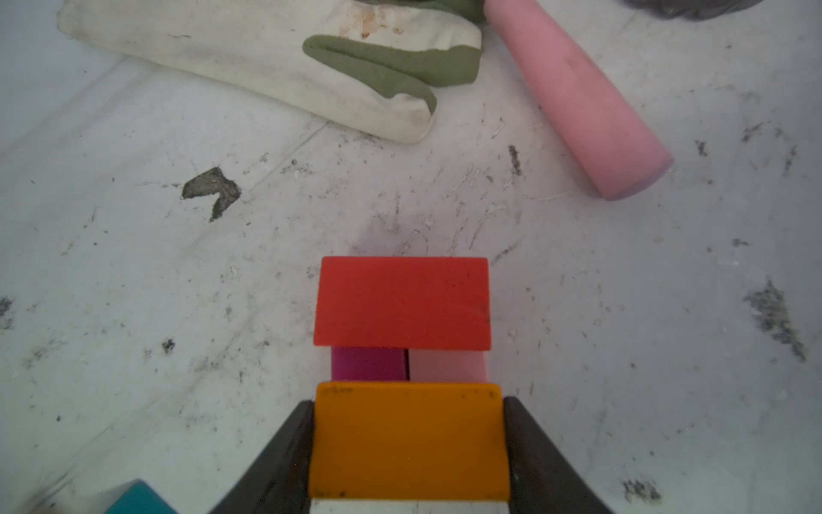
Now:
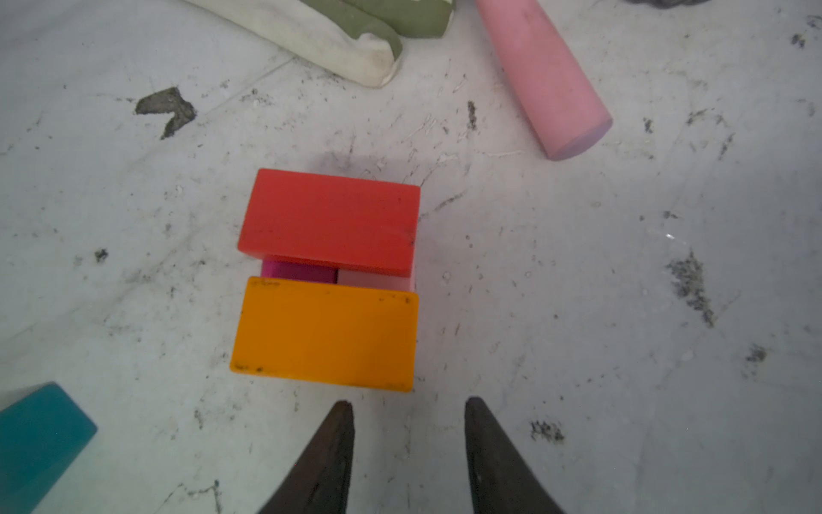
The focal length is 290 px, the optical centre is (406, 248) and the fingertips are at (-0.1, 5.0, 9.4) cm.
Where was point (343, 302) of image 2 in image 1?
[422, 403]
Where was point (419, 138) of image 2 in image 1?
[464, 190]
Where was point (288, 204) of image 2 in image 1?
[357, 292]
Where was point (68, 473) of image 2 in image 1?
out of view
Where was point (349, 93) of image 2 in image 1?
[388, 152]
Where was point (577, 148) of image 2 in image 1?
[636, 189]
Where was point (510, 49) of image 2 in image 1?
[554, 95]
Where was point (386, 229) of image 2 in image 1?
[458, 308]
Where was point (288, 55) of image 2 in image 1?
[322, 121]
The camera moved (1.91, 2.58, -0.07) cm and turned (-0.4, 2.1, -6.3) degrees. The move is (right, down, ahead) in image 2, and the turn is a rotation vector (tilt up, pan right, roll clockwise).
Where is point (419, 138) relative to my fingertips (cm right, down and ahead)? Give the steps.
Same point in image 1: (464, 190)
Lens distortion: small
Corrected for the turn = (464, 190) rotated by (0.4, -2.1, 6.3) degrees = (459, 194)
Parallax in y = 194 - 138 = 56 px
Pixels from centre = 194 - 248 = -54 px
Depth = (focal length * move down - pixels from centre * move ahead) / parallax = (290 * 2.58 - (-54) * (-0.07)) / 56 = (748.2 - 3.78) / 56 = 744.42 / 56 = 13.3 cm
Right of the camera ~ 0.6 cm
Down from the camera ~ -4.7 cm
Offset = (right, down, depth) - fingertips = (0.6, -4.7, 13.3) - (-0.1, 5.0, 9.4) = (0.7, -9.7, 3.9) cm
Would the fingertips close on that exact spot? no
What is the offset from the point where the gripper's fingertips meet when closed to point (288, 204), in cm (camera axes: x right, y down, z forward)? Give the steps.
Same point in image 1: (357, 292)
Lens distortion: small, but non-square pixels can throw off triangulation
Depth by eye ~ 10.2 cm
Right of the camera ~ -4.1 cm
Down from the camera ~ -1.4 cm
Offset = (right, down, depth) - fingertips = (-4.1, -1.4, 10.2) - (-0.1, 5.0, 9.4) = (-4.0, -6.4, 0.8) cm
Would the fingertips close on that exact spot? no
